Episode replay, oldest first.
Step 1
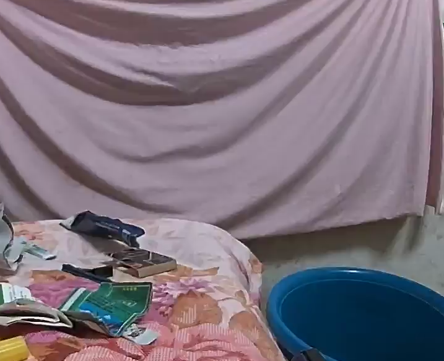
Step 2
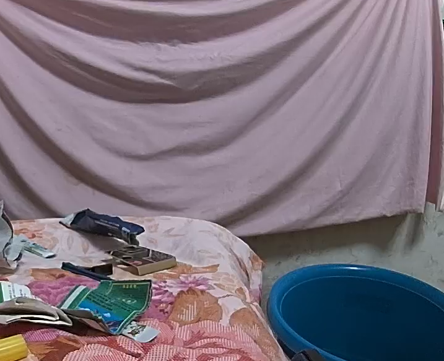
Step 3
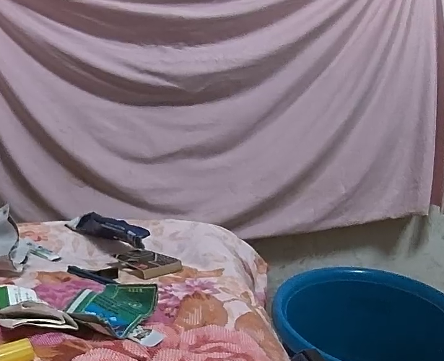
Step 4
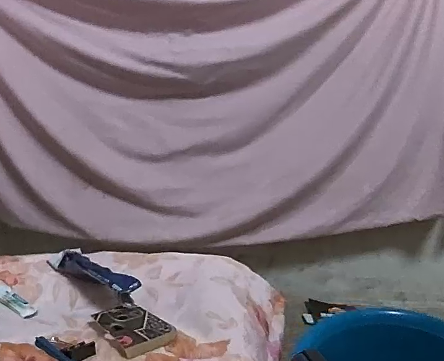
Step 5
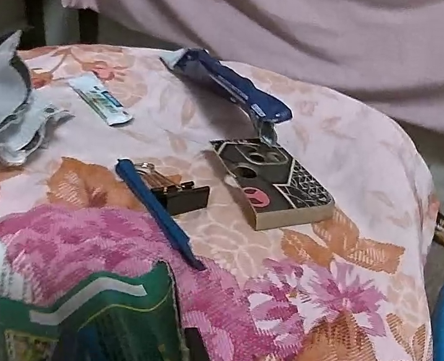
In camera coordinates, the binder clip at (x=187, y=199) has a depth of 0.174m.
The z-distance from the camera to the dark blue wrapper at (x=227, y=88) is 0.242m.
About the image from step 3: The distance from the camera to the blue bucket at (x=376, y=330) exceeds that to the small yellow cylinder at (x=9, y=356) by 0.327m.
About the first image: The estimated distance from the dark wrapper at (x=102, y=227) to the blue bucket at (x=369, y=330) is 0.401m.
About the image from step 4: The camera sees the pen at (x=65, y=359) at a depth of 0.227m.
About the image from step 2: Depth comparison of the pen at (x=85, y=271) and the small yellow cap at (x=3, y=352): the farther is the pen.
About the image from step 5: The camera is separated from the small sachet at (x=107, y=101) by 0.263m.
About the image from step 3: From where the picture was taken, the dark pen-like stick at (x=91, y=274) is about 0.318m away.
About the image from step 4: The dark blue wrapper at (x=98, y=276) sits 0.330m from the camera.
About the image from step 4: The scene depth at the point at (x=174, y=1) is 1.044m.
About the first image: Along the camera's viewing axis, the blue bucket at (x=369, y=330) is 0.501m out.
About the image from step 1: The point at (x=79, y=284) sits 0.295m from the camera.
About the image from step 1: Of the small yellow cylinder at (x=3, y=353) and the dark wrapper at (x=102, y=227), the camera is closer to the small yellow cylinder.
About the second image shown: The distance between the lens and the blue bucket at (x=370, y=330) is 0.500m.
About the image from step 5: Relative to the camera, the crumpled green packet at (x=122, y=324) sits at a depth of 0.105m.
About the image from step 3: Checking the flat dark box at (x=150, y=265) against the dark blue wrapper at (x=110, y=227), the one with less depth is the flat dark box.
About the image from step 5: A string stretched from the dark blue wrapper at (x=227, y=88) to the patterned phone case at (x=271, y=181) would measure 0.077m.
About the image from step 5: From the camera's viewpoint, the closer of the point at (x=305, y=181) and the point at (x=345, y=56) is the point at (x=305, y=181).
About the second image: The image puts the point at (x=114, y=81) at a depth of 1.182m.
